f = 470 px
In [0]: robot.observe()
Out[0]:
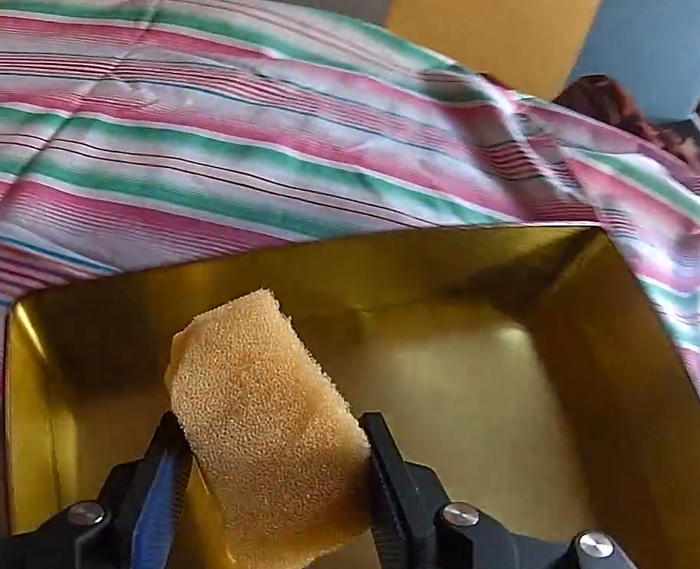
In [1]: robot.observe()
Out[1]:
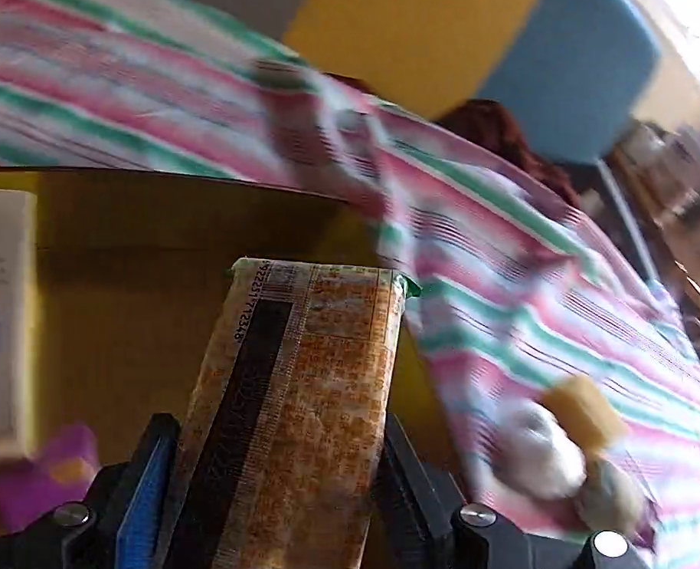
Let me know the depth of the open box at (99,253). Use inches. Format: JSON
{"estimate_in": 7.9}
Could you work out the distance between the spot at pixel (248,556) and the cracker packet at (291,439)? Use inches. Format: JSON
{"estimate_in": 1.1}
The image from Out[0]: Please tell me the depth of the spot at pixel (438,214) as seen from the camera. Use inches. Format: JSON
{"estimate_in": 10.5}
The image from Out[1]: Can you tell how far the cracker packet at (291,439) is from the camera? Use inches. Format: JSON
{"estimate_in": 3.9}
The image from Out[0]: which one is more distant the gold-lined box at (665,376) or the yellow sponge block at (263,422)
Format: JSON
{"estimate": "gold-lined box"}
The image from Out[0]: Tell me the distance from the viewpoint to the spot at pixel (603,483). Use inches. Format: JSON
{"estimate_in": 7.8}
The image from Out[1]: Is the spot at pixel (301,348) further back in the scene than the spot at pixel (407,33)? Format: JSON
{"estimate": false}
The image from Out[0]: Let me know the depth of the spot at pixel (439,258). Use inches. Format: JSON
{"estimate_in": 7.8}
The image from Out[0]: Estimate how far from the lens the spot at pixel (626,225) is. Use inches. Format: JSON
{"estimate_in": 13.6}
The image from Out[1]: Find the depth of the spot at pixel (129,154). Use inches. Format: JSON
{"estimate_in": 9.7}
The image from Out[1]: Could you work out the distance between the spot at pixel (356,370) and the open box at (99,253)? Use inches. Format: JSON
{"estimate_in": 6.1}
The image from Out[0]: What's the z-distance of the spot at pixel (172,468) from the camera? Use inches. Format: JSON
{"estimate_in": 3.4}
